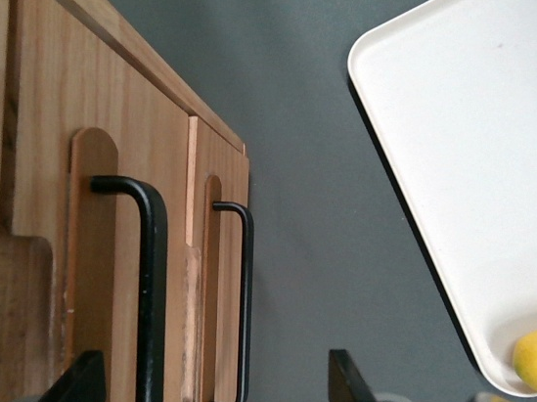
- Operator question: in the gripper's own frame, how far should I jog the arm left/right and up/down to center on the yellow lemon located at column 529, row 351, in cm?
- right by 26 cm; down by 7 cm
